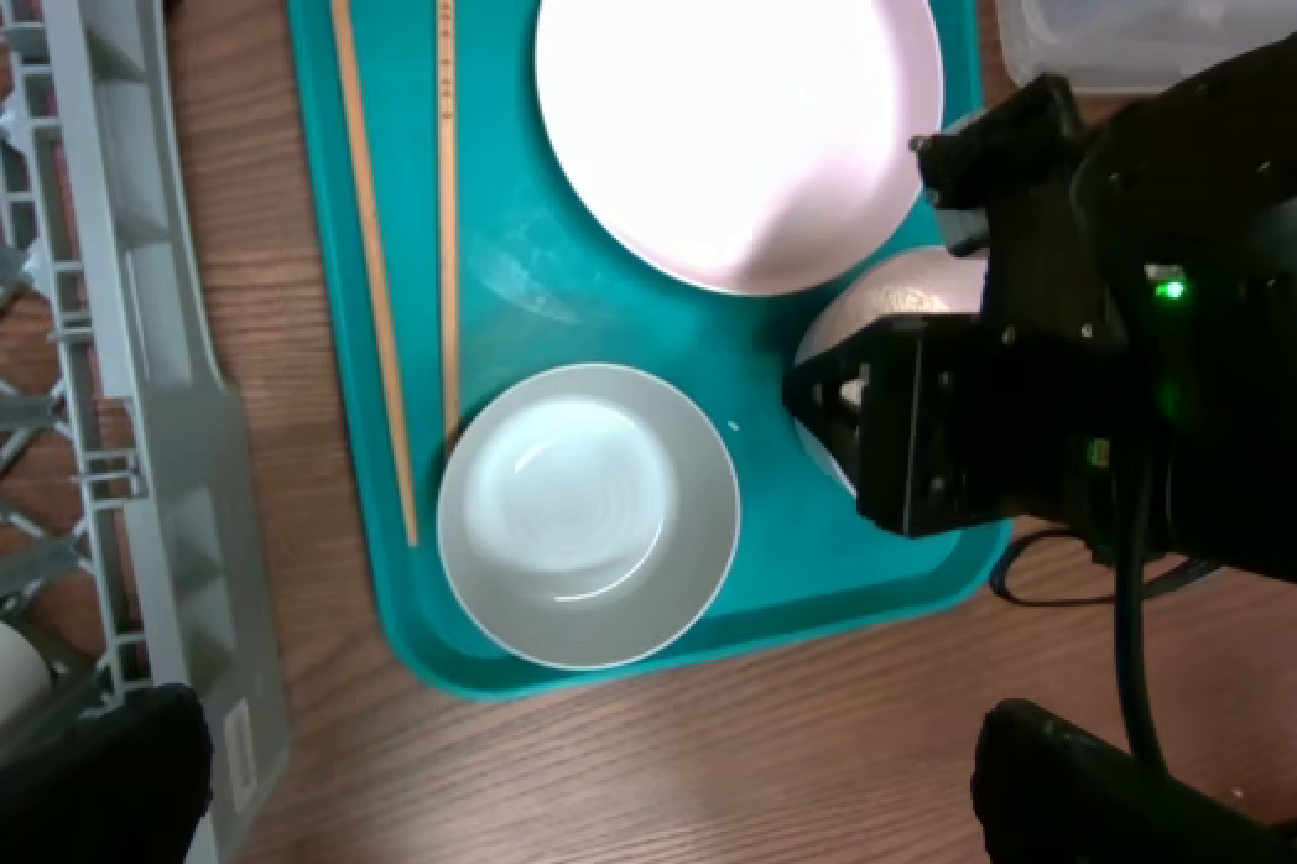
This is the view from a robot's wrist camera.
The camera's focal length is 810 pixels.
Is the dish rack at (167, 483) neither left of the centre nor in the exact middle of the photo?
Answer: No
Which side of the image, left or right, is farther from the dish rack at (167, 483)?
Answer: Right
